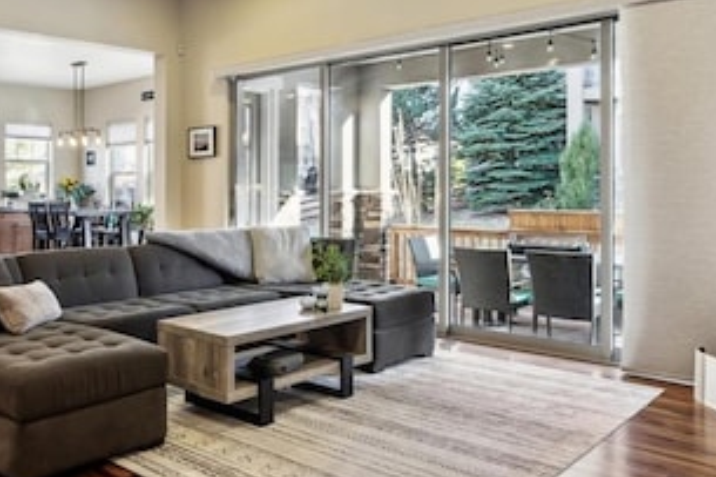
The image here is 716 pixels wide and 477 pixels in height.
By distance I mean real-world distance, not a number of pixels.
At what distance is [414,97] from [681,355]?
285 cm

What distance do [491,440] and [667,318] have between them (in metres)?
1.99

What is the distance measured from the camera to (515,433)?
3753mm

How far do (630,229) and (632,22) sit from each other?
139 cm

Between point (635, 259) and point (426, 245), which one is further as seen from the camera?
point (426, 245)

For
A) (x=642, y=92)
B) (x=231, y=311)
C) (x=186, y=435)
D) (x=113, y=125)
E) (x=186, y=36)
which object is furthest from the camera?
(x=113, y=125)

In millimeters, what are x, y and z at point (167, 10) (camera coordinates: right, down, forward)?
(-2165, -2586, 7362)

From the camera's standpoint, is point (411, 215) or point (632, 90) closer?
point (632, 90)

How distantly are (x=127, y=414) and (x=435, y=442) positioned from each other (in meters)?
1.51

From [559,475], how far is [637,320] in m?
2.16

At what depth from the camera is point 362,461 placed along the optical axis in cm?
322

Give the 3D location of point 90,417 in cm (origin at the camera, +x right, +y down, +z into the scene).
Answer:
(-118, 79, 284)

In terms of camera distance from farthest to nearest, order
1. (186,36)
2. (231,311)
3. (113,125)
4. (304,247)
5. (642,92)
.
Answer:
(113,125), (186,36), (304,247), (642,92), (231,311)

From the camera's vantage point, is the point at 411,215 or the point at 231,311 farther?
the point at 411,215

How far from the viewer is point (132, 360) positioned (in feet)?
9.93

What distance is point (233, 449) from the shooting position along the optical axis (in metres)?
3.23

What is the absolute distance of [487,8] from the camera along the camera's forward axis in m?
5.53

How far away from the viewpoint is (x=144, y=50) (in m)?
7.15

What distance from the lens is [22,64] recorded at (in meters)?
9.29

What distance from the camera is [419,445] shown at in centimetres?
347

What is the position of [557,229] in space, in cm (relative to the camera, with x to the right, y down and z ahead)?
(145, -8, 563)

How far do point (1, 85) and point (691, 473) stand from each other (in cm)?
1111

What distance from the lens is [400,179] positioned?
639cm
